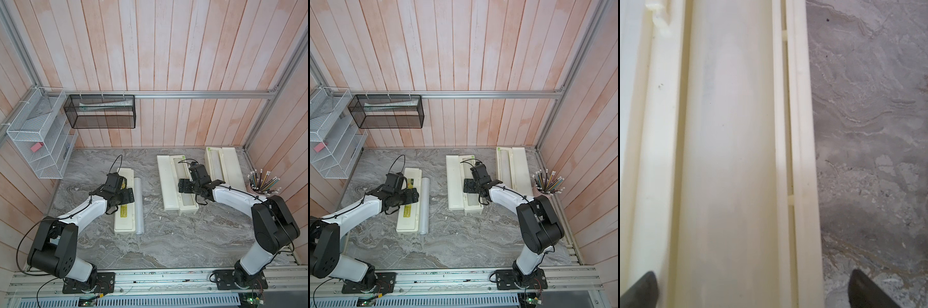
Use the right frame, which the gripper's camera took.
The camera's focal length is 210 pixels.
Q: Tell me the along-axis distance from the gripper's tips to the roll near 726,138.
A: 45 mm
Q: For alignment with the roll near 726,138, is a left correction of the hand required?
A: yes
